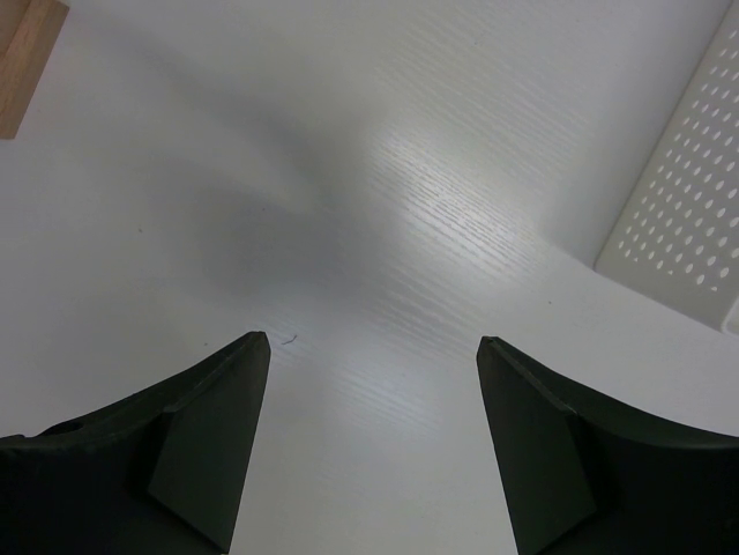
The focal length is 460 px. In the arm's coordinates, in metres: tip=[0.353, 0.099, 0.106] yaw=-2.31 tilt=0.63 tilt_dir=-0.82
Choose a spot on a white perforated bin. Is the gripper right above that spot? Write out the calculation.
White perforated bin: pixel (671, 249)
Where the gripper would land: (359, 272)
Offset right in the image ≈ 0.152 m
Offset up in the image ≈ 0.019 m
Image right, in the arm's axes = (cos(yaw), sin(yaw)) = (cos(-2.31), sin(-2.31)) = (-0.674, -0.739)
Image up, in the arm's axes = (-sin(yaw), cos(yaw)) = (0.739, -0.674)
Move = offset right · image right + offset up · image up = 0.152 · (-0.674, -0.739) + 0.019 · (0.739, -0.674) = (-0.088, -0.125) m
New position = tip + move = (0.353, 0.099) + (-0.088, -0.125) = (0.265, -0.026) m
Distance to move = √((-0.088)² + (-0.125)²) = 0.153 m
Lined up (within 0.02 m)? 0.153 ≥ 0.02, so no
